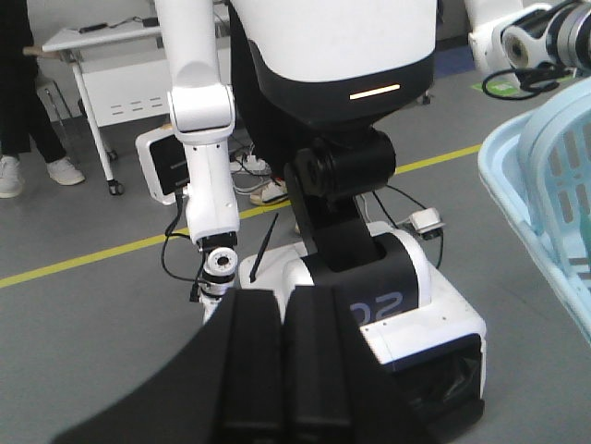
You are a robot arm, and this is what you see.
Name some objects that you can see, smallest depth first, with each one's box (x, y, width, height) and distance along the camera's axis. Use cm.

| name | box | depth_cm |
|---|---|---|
| white mobile robot | [156, 0, 435, 442] | 62.7 |
| white desk | [42, 5, 187, 190] | 223.2 |
| white sneaker | [47, 157, 38, 29] | 256.6 |

